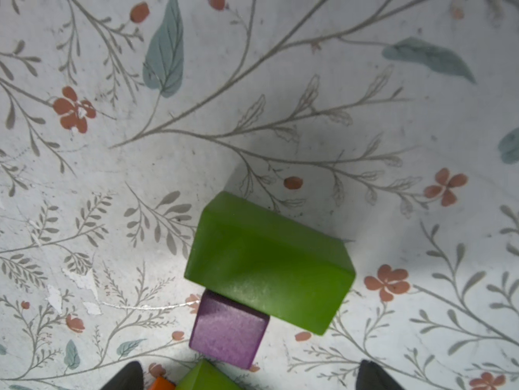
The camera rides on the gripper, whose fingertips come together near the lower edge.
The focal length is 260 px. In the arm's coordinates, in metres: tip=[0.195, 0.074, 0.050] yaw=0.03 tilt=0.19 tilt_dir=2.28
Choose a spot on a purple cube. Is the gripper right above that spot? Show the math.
Purple cube: pixel (226, 341)
Where the gripper would land: (261, 344)
Gap right in the picture ≈ -0.015 m
Gap up in the picture ≈ 0.000 m
Picture right, in the arm's axes = (cos(yaw), sin(yaw)) = (cos(0.03), sin(0.03)) = (1.000, 0.030)
Picture up, in the arm's axes = (-sin(yaw), cos(yaw)) = (-0.030, 1.000)
Move = gap right · picture right + gap up · picture up = -0.015 · (1.000, 0.030) + 0.000 · (-0.030, 1.000) = (-0.015, 0.000) m
Goal = tip + move = (0.195, 0.074) + (-0.015, 0.000) = (0.180, 0.074) m
Distance to move = √((-0.015)² + 0.000²) = 0.015 m
Lined up (within 0.02 m)? 0.015 < 0.02, so yes
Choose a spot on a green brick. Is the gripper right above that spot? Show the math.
Green brick: pixel (268, 263)
Where the gripper would land: (261, 344)
Gap right in the picture ≈ 0.002 m
Gap up in the picture ≈ 0.037 m
Picture right, in the arm's axes = (cos(yaw), sin(yaw)) = (cos(0.03), sin(0.03)) = (1.000, 0.030)
Picture up, in the arm's axes = (-sin(yaw), cos(yaw)) = (-0.030, 1.000)
Move = gap right · picture right + gap up · picture up = 0.002 · (1.000, 0.030) + 0.037 · (-0.030, 1.000) = (0.001, 0.037) m
Goal = tip + move = (0.195, 0.074) + (0.001, 0.037) = (0.196, 0.111) m
Distance to move = √(0.001² + 0.037²) = 0.037 m
Lined up (within 0.02 m)? 0.037 ≥ 0.02, so no
